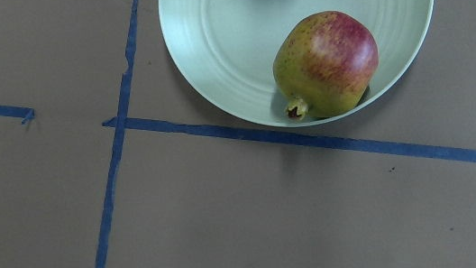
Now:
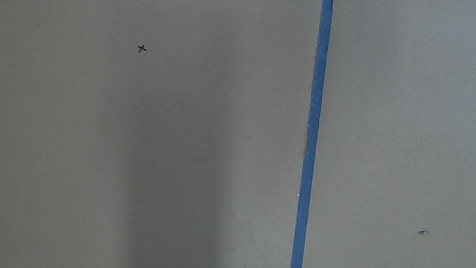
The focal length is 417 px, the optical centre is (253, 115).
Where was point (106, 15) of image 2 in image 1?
[330, 260]
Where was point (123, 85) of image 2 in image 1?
out of view
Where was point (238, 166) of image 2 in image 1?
out of view
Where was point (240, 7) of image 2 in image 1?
out of view
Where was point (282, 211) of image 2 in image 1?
out of view
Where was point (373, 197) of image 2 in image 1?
out of view
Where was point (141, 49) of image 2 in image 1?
out of view
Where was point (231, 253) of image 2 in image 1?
out of view
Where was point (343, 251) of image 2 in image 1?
out of view
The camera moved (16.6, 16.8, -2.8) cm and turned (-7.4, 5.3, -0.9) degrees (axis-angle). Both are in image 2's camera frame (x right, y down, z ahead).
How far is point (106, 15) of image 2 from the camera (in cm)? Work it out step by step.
Match in image 1: (330, 260)
Lens distortion: small
Without the rotation = (330, 260) rotated by (7.4, -5.3, 0.9) degrees = (287, 201)
Parallax in y = 201 - 15 = 186 px
Pixels from centre = 201 - 115 = 86 px
Depth = (focal length * move down - pixels from centre * move ahead) / parallax = (417 * 16.8 - 86 * (-2.8)) / 186 = (7005.6 - (-240.8)) / 186 = 7246.4 / 186 = 39.0 cm
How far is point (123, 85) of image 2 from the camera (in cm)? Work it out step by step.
Match in image 1: out of view, so can't triangulate
Depth by eye ≈ 38.9 cm
